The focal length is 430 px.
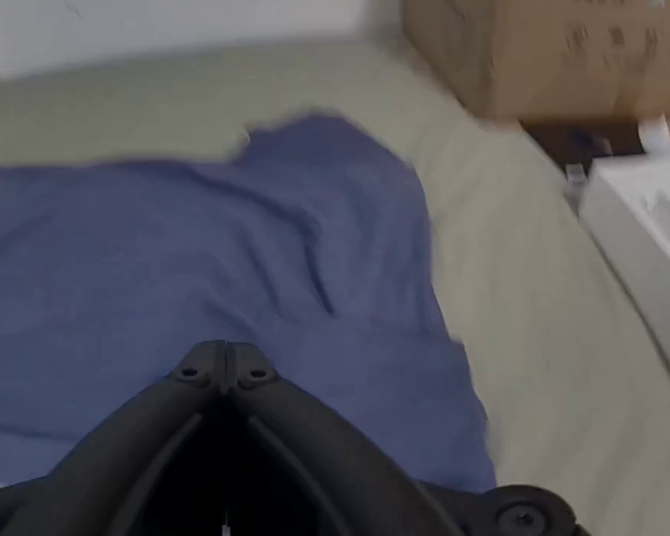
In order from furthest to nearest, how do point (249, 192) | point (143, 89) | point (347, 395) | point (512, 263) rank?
point (143, 89) → point (249, 192) → point (512, 263) → point (347, 395)

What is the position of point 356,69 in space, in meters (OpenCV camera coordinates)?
(0.056, -0.389, 0.803)

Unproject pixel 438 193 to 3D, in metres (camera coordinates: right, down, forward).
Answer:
(0.120, -0.080, 0.486)

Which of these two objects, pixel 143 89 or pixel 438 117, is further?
pixel 143 89

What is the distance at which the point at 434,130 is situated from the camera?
23.69 inches

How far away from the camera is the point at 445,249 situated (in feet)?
1.38

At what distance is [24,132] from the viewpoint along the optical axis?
63.6cm

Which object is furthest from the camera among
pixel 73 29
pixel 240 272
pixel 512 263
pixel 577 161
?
pixel 73 29

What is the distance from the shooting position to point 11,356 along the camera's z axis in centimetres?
28.6

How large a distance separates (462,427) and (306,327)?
0.14 m

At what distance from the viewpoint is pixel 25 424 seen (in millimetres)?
244

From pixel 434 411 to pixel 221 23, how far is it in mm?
1086

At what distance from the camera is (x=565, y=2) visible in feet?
1.61

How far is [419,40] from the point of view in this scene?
0.89 metres

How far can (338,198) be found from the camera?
1.408 feet

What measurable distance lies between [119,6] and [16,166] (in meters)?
0.69

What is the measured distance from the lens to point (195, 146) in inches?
22.44

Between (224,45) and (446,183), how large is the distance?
794 millimetres

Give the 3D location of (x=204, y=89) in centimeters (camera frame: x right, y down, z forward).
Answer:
(-24.3, -33.9, 74.6)

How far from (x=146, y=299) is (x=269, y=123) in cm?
37.3

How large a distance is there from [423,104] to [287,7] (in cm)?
57.9

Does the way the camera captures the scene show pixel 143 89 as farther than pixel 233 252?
Yes

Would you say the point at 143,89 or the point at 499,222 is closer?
the point at 499,222
